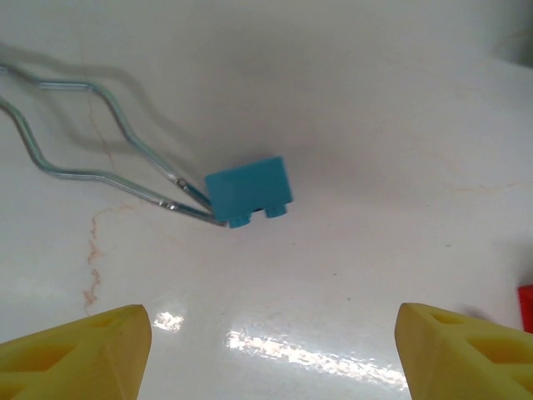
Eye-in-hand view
* **the lone light blue lego camera depth:** 5 inches.
